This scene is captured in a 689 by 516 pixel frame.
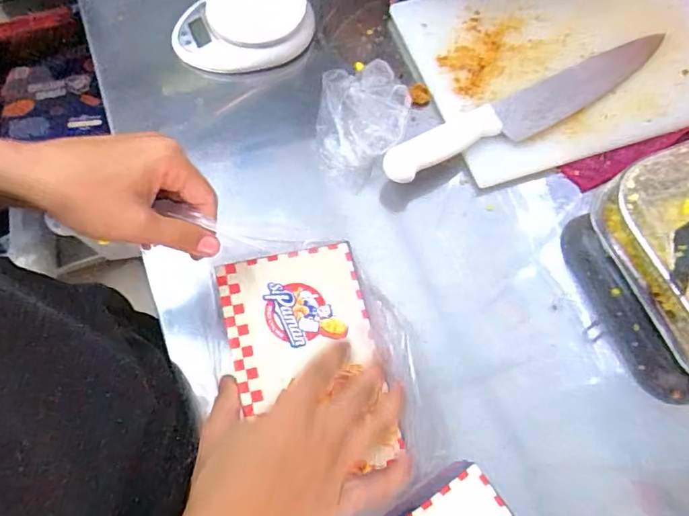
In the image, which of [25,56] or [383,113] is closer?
[383,113]

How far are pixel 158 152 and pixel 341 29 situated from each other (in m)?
0.528

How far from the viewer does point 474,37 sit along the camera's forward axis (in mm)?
584

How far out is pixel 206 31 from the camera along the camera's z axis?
581mm

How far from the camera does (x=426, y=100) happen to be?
0.567m

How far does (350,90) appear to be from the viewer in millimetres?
549

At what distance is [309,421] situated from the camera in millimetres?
340

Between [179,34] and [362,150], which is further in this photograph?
[179,34]

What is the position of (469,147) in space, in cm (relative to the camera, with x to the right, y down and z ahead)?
(12.5, -11.0, 52.6)

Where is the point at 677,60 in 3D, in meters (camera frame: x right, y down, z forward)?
(0.361, -0.215, 0.574)

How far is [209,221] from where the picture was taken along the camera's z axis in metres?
0.370

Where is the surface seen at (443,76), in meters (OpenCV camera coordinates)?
(0.105, -0.193, 0.564)

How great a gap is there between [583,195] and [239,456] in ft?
1.330

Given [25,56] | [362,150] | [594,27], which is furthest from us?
[25,56]

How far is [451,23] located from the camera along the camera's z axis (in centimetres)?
59.0

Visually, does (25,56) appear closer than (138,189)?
No

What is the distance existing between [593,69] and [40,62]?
0.894 m

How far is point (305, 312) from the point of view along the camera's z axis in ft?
1.353

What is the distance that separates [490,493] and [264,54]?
1.550ft

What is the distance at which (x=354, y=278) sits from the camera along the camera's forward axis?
432 mm

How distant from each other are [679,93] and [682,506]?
15.95 inches

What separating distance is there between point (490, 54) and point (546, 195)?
171 millimetres

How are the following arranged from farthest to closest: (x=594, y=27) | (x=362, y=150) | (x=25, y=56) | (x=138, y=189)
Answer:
1. (x=25, y=56)
2. (x=594, y=27)
3. (x=362, y=150)
4. (x=138, y=189)
